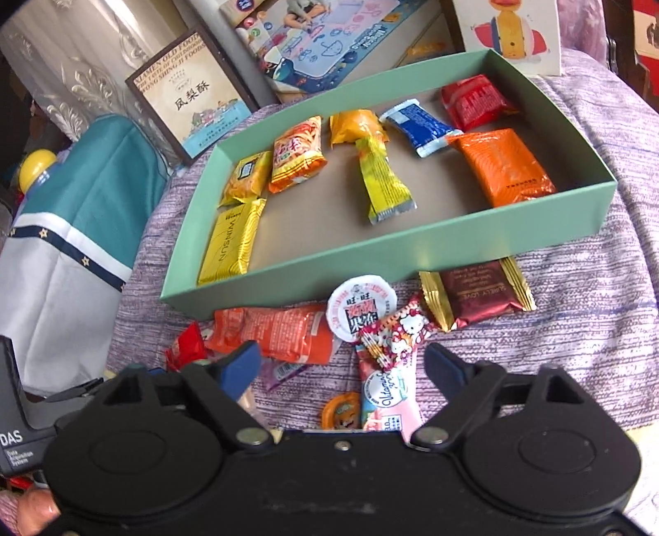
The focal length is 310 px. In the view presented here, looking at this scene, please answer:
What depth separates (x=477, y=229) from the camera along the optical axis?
0.568 feet

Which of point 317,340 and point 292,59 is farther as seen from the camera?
point 292,59

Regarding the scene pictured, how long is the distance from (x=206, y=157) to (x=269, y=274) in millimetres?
360

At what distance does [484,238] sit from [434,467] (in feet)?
0.54

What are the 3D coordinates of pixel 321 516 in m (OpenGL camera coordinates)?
(-0.003, -0.038, -0.037)

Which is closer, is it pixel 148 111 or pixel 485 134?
pixel 485 134

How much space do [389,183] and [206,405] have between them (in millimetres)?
215

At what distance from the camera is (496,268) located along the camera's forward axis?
0.649 ft

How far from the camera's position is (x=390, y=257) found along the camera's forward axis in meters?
0.20

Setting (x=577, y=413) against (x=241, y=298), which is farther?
(x=241, y=298)

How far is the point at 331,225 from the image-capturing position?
0.28m

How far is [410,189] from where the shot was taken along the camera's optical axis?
0.864ft

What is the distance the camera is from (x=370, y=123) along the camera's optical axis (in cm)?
30.9

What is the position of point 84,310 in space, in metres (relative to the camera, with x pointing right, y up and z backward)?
(-0.394, -0.058, -0.345)

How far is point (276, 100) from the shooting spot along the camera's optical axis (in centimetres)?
49.2

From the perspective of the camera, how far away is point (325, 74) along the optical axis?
1.384 feet

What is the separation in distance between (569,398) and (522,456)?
0.03 meters
